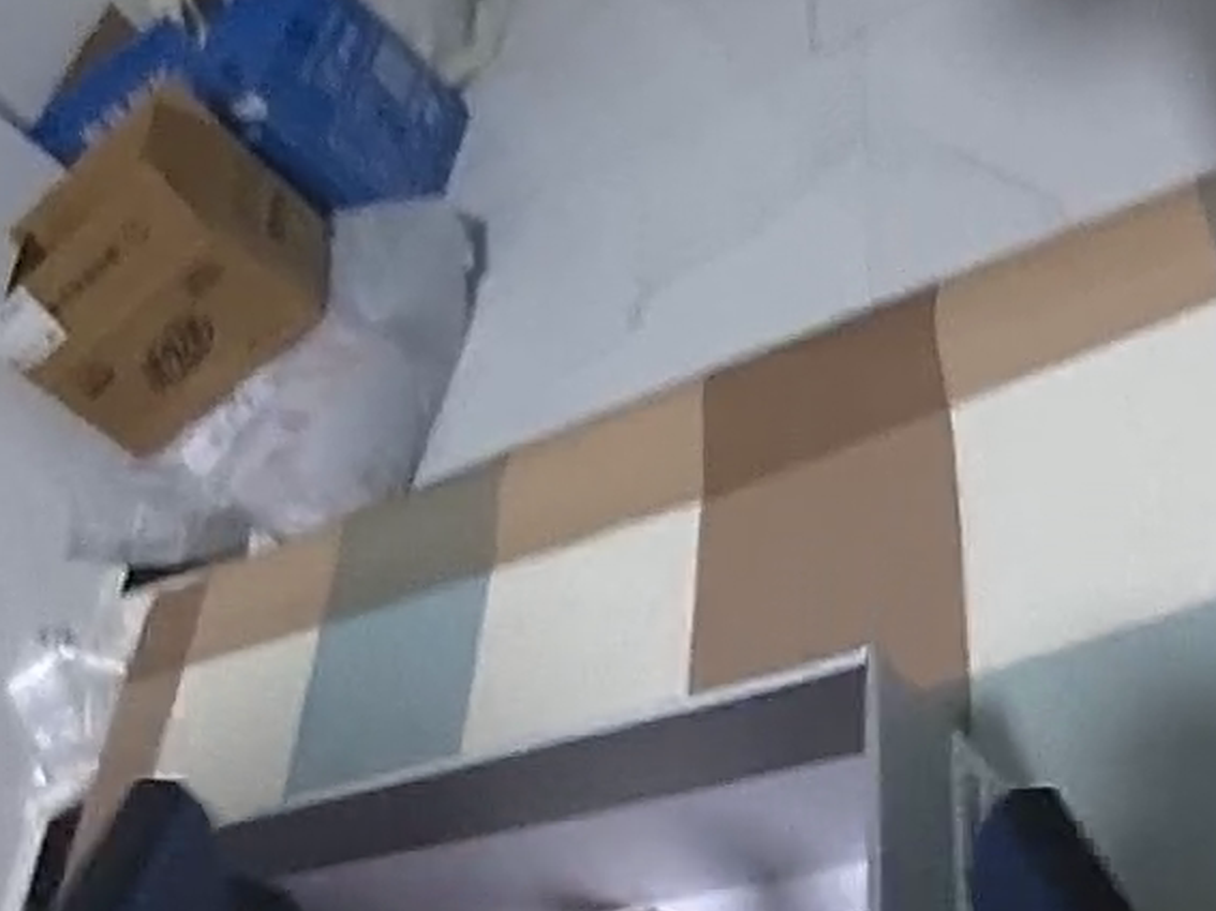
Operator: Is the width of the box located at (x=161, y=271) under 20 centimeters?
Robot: No
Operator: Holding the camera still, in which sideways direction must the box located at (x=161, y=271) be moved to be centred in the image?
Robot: right
